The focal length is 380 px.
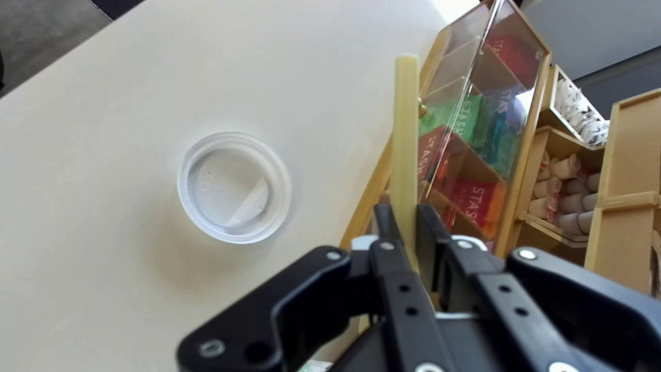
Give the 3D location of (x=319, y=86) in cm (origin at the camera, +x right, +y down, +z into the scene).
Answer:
(-1.4, -10.5, 39.3)

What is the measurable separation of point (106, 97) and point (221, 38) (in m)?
0.113

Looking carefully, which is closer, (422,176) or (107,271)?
(107,271)

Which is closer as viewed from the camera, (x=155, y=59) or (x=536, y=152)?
(x=155, y=59)

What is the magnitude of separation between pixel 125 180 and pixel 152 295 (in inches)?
3.40

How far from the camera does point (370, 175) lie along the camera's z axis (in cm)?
40.7

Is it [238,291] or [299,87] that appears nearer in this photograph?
[238,291]

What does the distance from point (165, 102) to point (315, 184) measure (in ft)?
0.485

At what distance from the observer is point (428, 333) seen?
0.259ft

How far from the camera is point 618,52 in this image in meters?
2.108

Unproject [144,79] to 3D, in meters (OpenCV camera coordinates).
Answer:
(-0.148, -0.085, 0.299)

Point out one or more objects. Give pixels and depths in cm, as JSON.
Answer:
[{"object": "spoon", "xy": [405, 149], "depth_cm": 17.7}]

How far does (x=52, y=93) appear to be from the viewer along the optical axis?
0.863 ft

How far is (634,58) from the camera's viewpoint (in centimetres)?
210.6

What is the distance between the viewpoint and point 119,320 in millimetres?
259

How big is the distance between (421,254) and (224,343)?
9.1cm

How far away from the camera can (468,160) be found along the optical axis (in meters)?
0.369

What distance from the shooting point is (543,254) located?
0.121m
